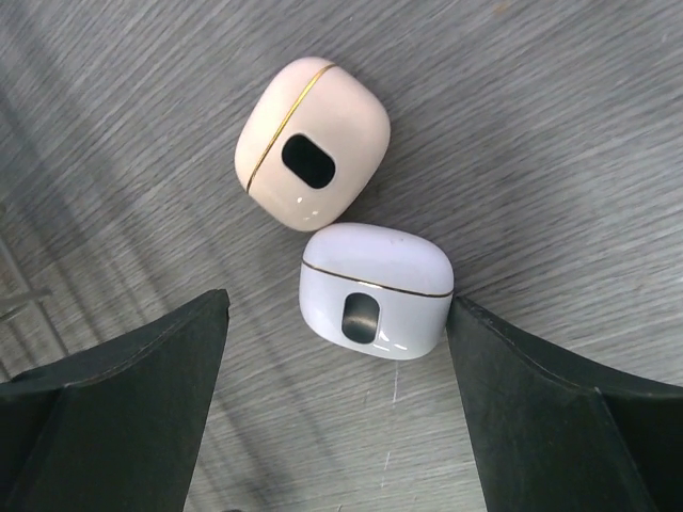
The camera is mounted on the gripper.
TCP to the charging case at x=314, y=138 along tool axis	3 centimeters
